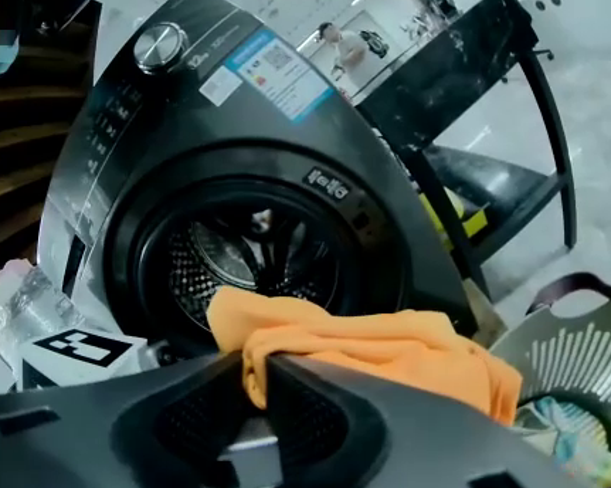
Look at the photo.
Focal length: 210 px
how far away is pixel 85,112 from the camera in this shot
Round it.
16 centimetres
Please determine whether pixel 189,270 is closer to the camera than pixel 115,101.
No
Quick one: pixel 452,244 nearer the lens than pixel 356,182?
No
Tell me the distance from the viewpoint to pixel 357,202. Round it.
27 centimetres
